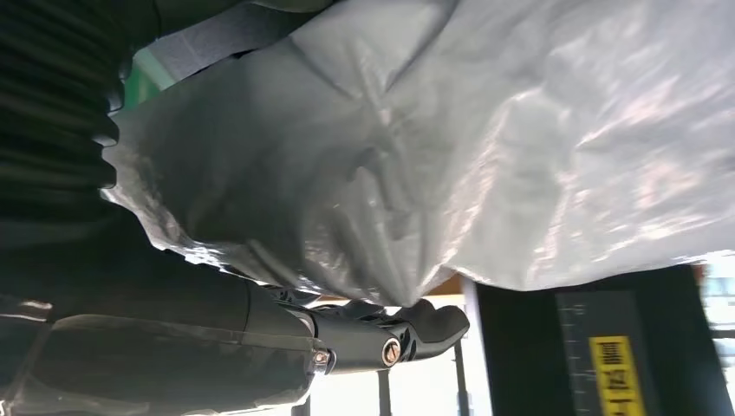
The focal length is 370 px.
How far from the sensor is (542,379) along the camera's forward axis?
0.763 feet

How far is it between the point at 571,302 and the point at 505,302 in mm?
43

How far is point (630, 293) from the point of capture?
0.795 ft

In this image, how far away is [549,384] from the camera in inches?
9.11

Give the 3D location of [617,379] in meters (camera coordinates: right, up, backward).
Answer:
(0.156, -0.103, -0.229)

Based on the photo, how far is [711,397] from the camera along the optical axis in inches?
8.75

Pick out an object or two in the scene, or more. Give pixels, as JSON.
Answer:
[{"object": "grey film", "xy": [484, 147]}]

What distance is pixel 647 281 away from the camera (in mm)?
244

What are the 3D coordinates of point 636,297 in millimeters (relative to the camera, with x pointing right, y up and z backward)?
(177, -55, -241)

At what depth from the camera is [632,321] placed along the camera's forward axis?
0.779ft

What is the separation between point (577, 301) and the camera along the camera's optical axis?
244mm

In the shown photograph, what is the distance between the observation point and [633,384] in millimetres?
227

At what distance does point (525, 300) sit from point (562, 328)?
0.028 meters

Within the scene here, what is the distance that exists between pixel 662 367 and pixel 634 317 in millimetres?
32

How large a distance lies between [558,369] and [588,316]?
0.039 metres
